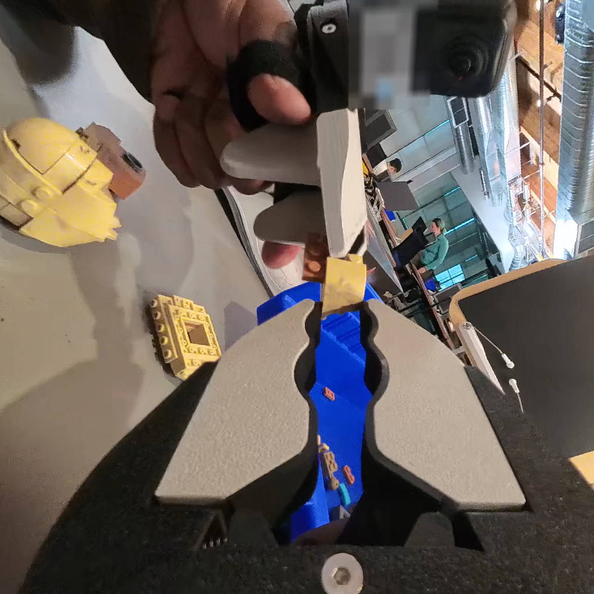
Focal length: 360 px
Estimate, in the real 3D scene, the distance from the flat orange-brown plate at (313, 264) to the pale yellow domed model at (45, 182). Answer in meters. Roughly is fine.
0.11 m

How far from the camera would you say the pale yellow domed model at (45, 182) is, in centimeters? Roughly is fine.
16 cm

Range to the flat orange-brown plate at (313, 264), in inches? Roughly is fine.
6 in

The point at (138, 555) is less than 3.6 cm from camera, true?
nope

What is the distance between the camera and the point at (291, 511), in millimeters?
72 mm

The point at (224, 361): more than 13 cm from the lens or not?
nope

